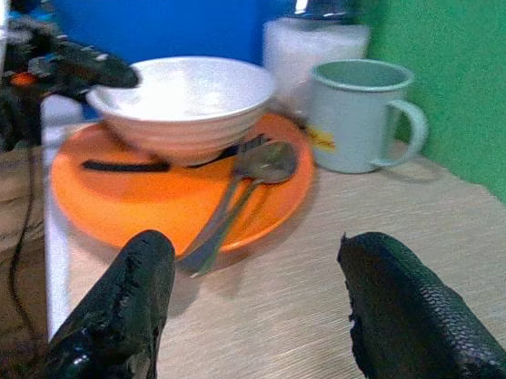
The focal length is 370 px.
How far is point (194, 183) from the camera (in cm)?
30.9
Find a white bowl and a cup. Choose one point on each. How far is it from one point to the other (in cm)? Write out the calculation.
White bowl: at (193, 104), depth ≈ 38.3 cm
Cup: at (357, 99), depth ≈ 28.6 cm
Gap across the image ≈ 14.0 cm
Depth gap = 38.3 - 28.6 = 9.7 cm
Straight-line distance = √(gap across the image² + depth gap²) = √(14.0² + 9.7²) = 17.0 cm
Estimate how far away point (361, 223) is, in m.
0.28
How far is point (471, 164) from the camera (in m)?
0.32
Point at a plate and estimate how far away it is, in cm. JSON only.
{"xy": [113, 206], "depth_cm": 28.4}
